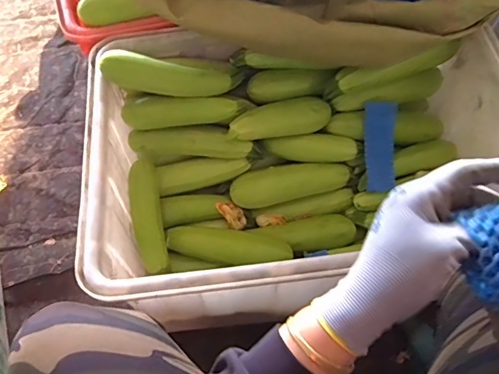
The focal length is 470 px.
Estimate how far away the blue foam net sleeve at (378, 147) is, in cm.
89.0
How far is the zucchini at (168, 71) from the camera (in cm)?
80.9
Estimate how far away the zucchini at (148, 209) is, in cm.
84.3
